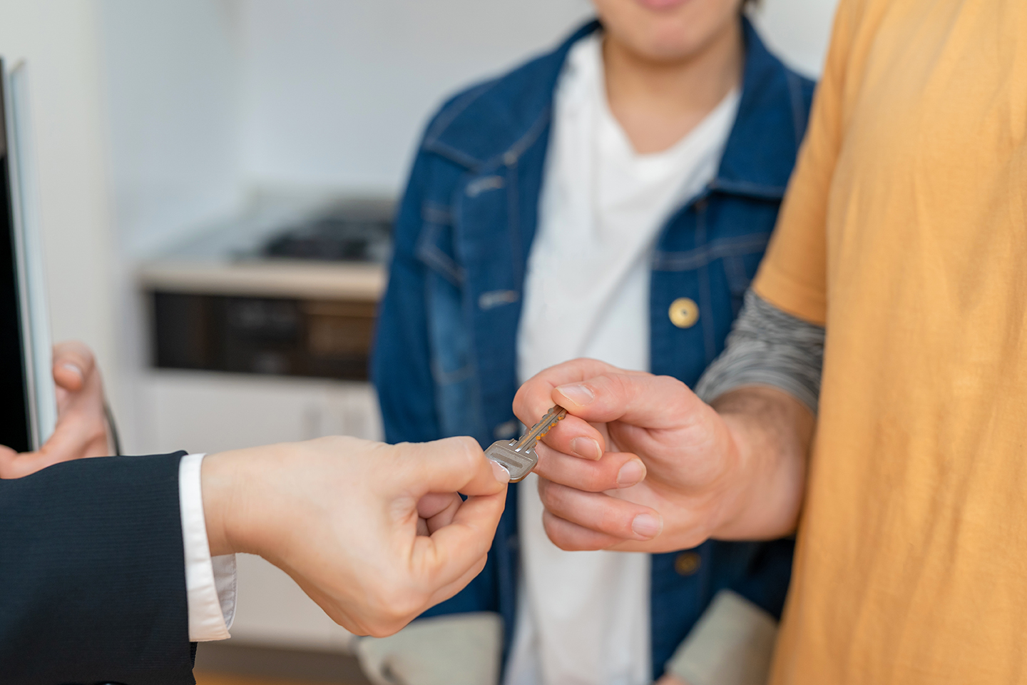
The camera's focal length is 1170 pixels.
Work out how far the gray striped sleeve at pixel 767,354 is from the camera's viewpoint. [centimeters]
~71.7 centimeters
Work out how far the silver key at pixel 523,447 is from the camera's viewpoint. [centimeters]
~54.9 centimeters
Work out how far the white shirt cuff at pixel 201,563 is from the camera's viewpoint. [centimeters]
~47.3 centimeters
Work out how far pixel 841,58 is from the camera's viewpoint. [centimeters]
~65.6 centimeters
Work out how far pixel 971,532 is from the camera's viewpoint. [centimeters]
~53.7 centimeters
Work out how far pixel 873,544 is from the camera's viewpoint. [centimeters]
~58.5 centimeters
